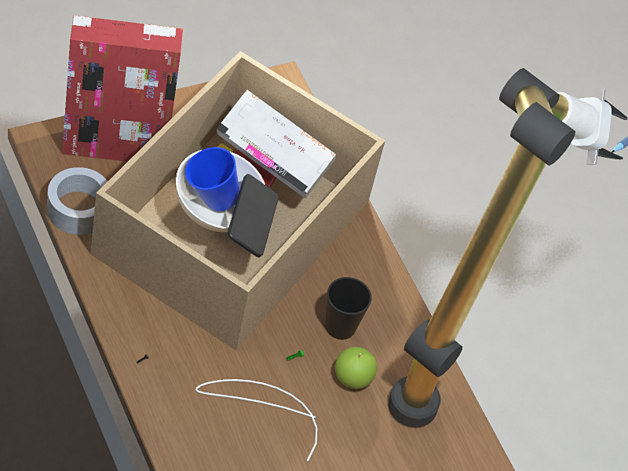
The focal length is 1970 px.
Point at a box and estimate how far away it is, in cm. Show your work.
Location: (118, 86)
Edges: (66, 84), (173, 97)
Span in the image = sqrt((173 - 66)^2 + (97 - 84)^2) = 108 px
Physical span: about 17.7 cm
Distance = focal length * physical span / span in the image = 1970 * 17.7 / 108 = 322.9 cm
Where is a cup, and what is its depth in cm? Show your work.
Location: (214, 177)
Edges: (207, 148), (216, 211)
Span in the image = sqrt((216 - 207)^2 + (211 - 148)^2) = 64 px
Physical span: about 10.4 cm
Distance = focal length * physical span / span in the image = 1970 * 10.4 / 64 = 320.1 cm
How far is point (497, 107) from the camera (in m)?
4.547
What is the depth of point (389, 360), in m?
3.250
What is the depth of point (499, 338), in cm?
416.4
